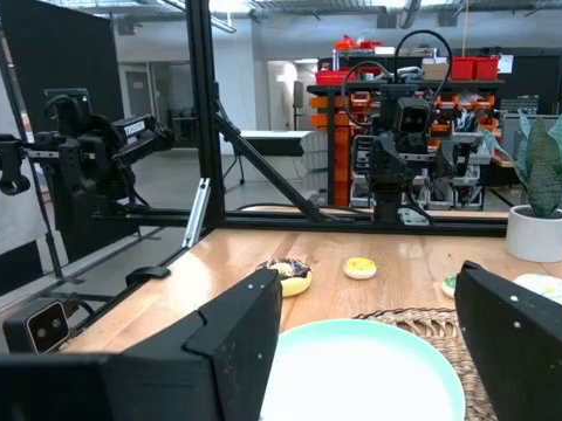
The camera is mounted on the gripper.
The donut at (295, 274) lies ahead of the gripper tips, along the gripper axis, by 357 mm.
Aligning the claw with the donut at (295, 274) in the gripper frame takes 61 mm to the left and 203 mm down.
